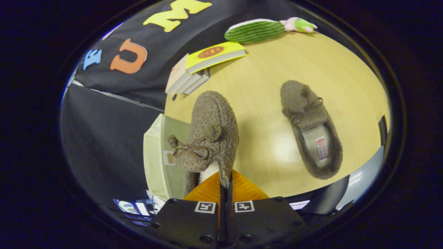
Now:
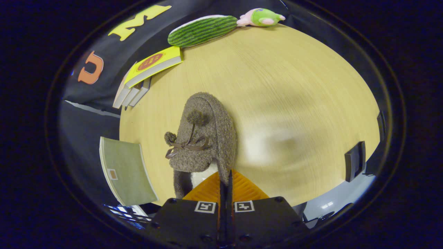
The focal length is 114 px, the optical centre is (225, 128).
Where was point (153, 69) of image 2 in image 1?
[217, 58]
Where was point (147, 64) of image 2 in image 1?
[209, 53]
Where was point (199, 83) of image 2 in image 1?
[276, 72]
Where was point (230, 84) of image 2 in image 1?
[304, 74]
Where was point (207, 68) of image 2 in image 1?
[277, 61]
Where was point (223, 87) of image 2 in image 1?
[299, 76]
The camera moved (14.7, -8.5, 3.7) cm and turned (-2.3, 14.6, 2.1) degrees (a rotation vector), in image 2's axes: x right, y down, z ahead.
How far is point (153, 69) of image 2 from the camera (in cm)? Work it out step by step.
Same point in image 1: (217, 58)
Lens distortion: too large to triangulate
Depth ~ 32.1 cm
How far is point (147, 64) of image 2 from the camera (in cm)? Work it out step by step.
Same point in image 1: (209, 53)
Lens distortion: too large to triangulate
Depth ~ 32.1 cm
